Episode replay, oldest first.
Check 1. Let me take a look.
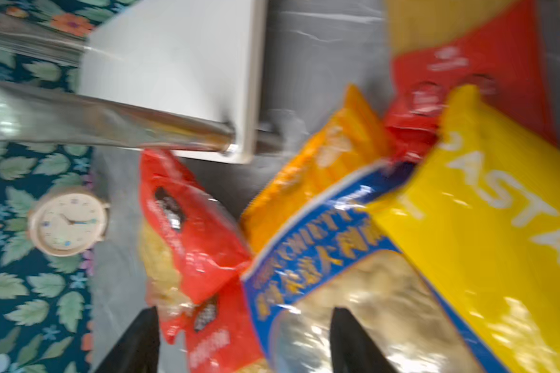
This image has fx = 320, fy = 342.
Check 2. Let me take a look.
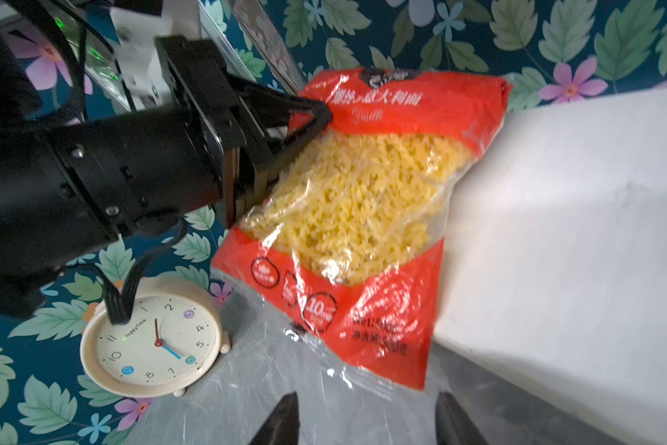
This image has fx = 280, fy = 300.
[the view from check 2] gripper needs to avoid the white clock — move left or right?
right
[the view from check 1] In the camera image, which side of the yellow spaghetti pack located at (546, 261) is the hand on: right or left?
left
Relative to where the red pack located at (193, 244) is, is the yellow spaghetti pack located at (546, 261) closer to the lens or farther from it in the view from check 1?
closer
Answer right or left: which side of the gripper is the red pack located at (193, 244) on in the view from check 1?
left
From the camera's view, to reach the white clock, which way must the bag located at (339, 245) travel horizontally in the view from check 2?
left
